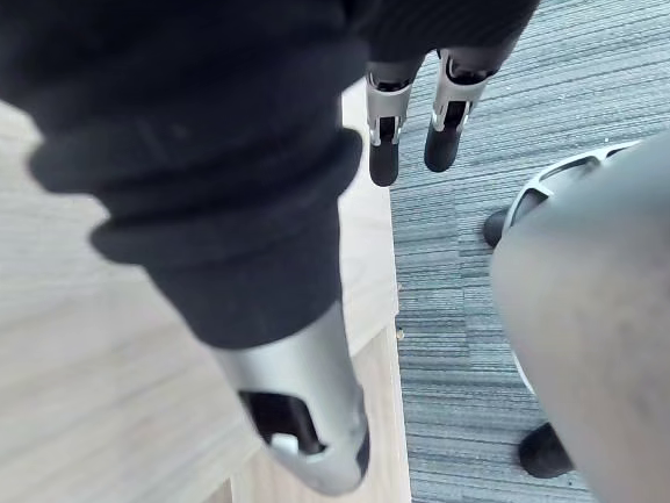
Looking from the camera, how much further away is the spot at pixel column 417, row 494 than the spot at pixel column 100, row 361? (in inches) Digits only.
20.1
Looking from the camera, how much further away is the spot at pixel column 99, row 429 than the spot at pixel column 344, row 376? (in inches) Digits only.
1.4
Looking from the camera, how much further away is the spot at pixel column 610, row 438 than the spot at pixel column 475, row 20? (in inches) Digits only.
1.3
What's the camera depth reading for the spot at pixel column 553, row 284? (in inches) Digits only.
4.8
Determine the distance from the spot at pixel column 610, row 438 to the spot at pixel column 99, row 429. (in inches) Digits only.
6.2
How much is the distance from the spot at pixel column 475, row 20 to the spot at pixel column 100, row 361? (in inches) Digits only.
5.4
